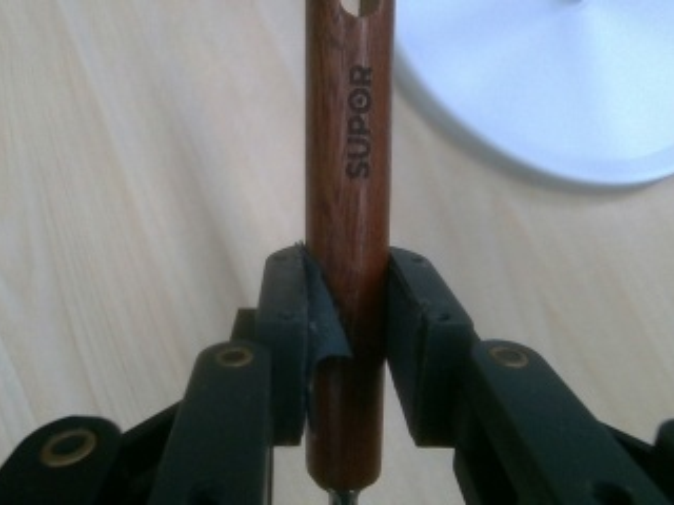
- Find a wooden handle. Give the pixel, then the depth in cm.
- x=350, y=198, 9.1 cm
